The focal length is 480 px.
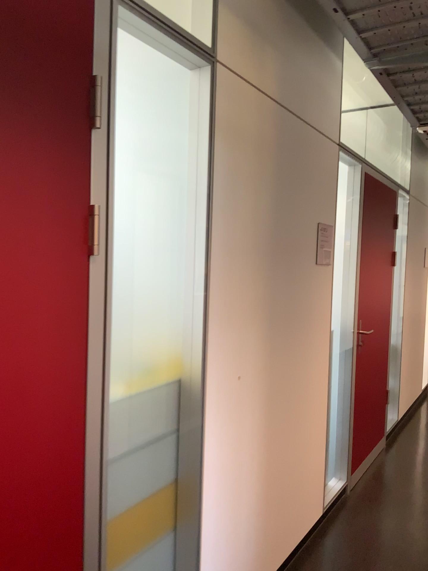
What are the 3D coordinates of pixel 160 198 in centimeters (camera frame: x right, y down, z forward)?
(-18, -27, 153)

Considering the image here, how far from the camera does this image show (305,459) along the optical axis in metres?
2.50

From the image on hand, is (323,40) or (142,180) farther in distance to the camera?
(323,40)

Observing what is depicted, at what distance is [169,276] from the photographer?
5.29 feet

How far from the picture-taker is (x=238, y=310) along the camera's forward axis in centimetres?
180

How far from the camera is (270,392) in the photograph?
2066mm

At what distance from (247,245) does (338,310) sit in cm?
127

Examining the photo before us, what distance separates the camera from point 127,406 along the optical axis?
1.45m

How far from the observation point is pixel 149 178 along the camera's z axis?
57.8 inches

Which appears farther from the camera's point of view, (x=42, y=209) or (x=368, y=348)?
(x=368, y=348)

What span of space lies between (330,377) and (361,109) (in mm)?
2894

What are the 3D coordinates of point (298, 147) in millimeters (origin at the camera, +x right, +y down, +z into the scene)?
(388, -632, 2203)

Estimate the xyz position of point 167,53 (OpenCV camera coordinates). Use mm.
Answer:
(-145, -700, 1446)

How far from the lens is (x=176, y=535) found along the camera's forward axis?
1.65m

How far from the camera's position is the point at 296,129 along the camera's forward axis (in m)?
2.17

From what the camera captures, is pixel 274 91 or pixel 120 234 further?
pixel 274 91

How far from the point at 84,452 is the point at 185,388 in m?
0.52

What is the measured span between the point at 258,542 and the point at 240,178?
5.02 ft

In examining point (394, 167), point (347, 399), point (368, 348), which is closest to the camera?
point (347, 399)

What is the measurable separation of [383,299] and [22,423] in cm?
317

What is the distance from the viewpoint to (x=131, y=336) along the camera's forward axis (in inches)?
56.9

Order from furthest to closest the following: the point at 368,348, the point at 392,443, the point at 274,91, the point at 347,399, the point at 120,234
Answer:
the point at 392,443 → the point at 368,348 → the point at 347,399 → the point at 274,91 → the point at 120,234

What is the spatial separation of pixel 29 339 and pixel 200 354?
2.27 ft
